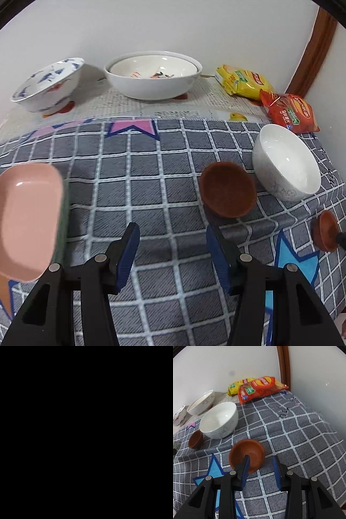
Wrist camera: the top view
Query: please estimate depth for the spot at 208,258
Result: about 153mm
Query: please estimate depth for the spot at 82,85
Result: about 331mm
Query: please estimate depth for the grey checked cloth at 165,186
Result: about 199mm
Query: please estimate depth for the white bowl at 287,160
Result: about 219mm
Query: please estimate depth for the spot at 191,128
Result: about 256mm
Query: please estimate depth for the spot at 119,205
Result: about 179mm
